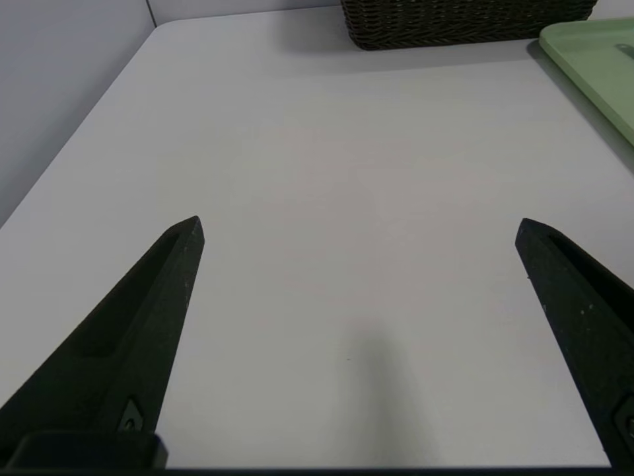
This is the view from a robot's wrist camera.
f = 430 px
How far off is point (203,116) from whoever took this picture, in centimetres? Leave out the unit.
37.5

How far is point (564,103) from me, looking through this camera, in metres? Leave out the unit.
0.331

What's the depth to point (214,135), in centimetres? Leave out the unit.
34.9

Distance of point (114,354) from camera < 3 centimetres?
No.

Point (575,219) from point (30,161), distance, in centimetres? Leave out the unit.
40.3

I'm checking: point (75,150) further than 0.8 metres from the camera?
No.

